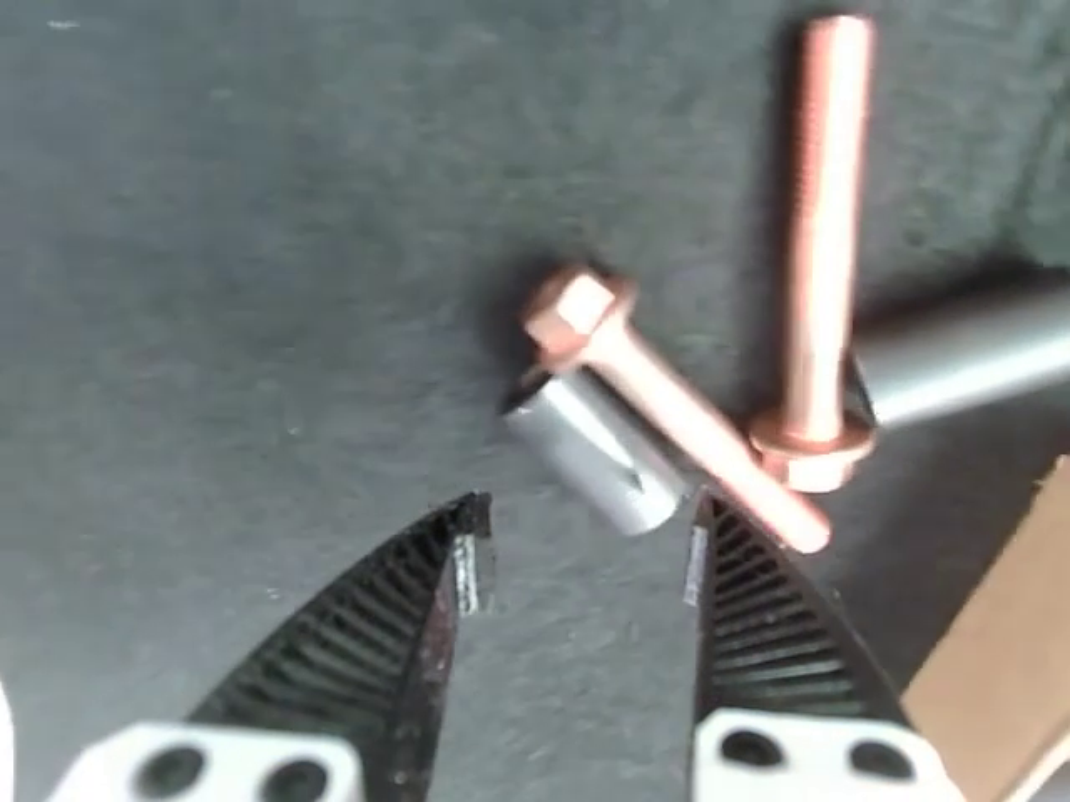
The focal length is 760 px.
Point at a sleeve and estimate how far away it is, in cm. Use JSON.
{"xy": [596, 446], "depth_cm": 15.6}
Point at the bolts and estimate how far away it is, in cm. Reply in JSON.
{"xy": [826, 203], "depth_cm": 13.5}
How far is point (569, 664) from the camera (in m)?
0.204
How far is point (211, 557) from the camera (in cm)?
19.2
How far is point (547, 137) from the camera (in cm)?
14.2
